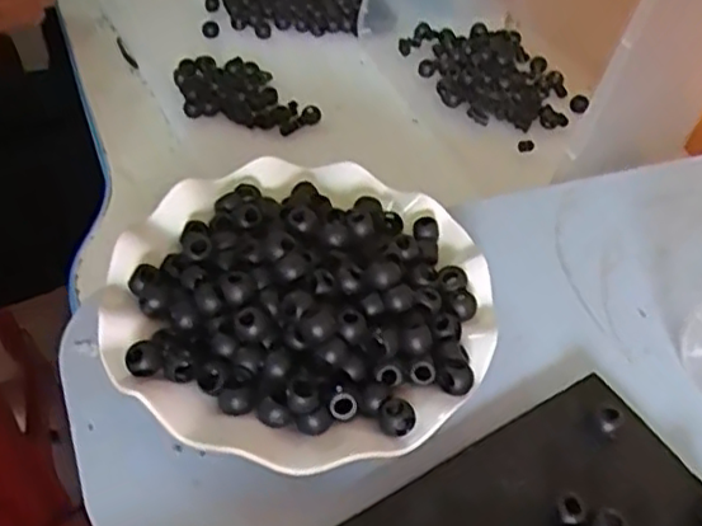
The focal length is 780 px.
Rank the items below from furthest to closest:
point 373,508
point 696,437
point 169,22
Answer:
point 169,22 > point 696,437 > point 373,508

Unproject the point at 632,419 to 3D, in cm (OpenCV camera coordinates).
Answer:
(12.9, 7.2, 35.3)

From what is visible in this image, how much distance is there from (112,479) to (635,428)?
0.23m

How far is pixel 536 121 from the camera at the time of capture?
0.65 m

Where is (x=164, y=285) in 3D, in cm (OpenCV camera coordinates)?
(-8.9, 1.1, 36.9)

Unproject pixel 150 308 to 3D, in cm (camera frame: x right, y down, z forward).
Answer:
(-9.3, 2.1, 36.2)

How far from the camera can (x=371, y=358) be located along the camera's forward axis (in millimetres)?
347

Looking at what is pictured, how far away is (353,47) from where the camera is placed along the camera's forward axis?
28.06 inches

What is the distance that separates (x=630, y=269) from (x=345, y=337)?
0.636ft

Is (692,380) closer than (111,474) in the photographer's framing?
No

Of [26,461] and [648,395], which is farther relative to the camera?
[26,461]

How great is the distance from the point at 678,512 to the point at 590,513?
1.60 inches

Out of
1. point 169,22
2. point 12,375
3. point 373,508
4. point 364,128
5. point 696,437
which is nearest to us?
point 373,508

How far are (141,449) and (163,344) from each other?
0.154ft

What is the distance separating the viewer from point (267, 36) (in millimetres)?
724

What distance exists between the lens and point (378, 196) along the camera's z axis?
42.7 cm

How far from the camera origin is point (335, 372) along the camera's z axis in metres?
0.34

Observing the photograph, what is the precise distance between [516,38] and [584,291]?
39.2cm

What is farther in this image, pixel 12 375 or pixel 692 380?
pixel 12 375

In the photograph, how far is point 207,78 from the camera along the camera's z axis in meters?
0.63

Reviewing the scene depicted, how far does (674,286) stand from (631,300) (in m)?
0.03

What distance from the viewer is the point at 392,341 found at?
13.62 inches

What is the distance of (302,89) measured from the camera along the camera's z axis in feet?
2.11
